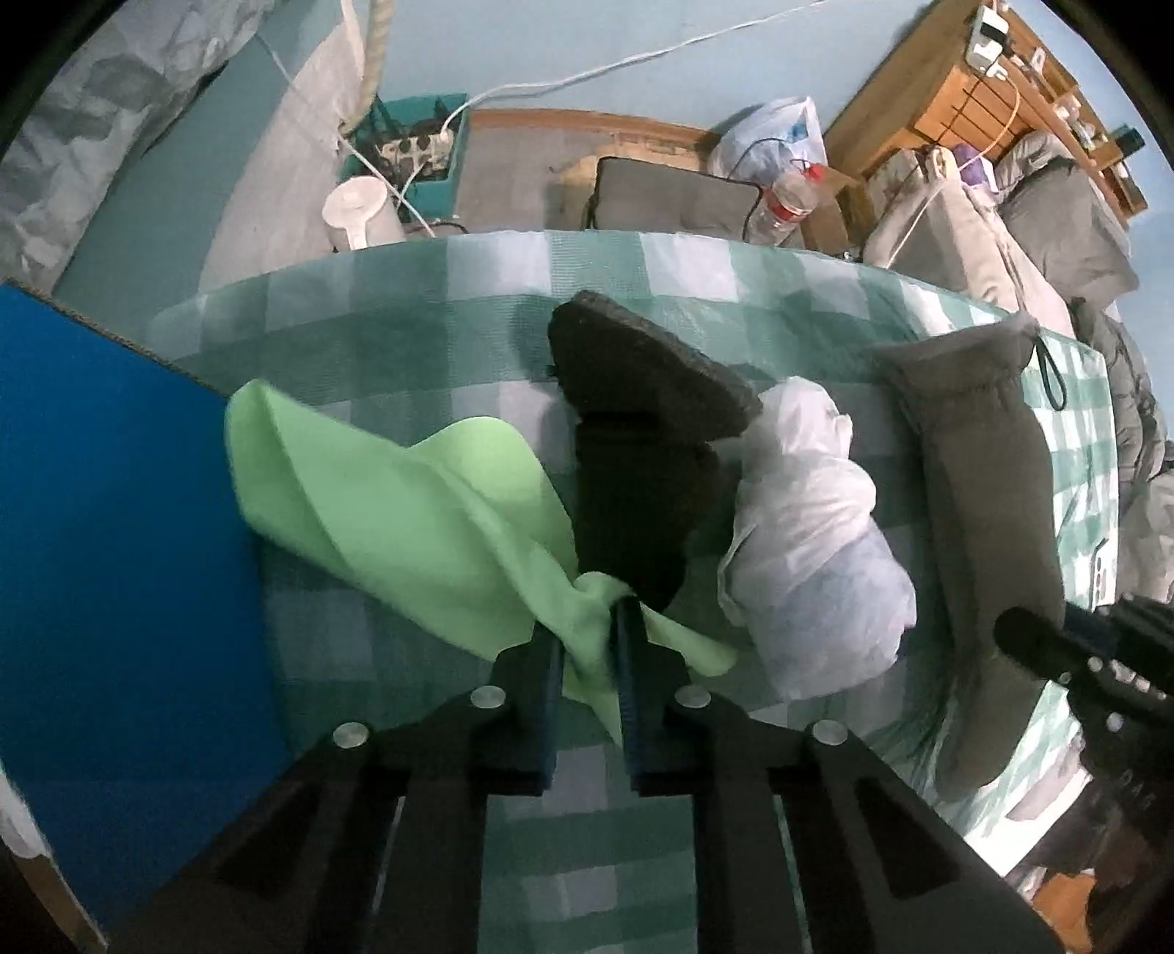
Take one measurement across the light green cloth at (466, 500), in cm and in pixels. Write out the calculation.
Actual size ≈ 6.4 cm
Opposite edges: (400, 614), (511, 425)
Apparent size = √((511 - 400)² + (614 - 425)²) = 219 px
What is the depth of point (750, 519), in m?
0.115
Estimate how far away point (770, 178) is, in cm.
75.5
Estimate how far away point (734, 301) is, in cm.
14.7
